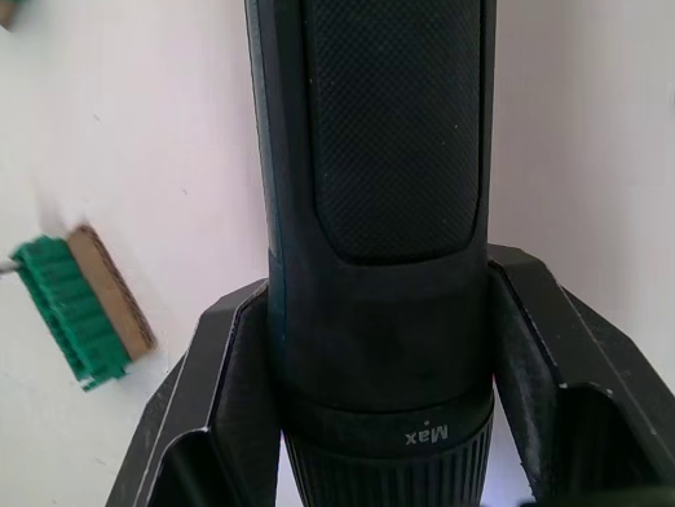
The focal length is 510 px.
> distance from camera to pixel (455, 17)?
around 6.3 centimeters
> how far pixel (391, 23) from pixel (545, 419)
around 5.3 centimeters
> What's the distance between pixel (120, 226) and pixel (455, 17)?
around 11.2 centimeters
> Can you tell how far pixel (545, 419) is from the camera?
around 6.4 centimeters
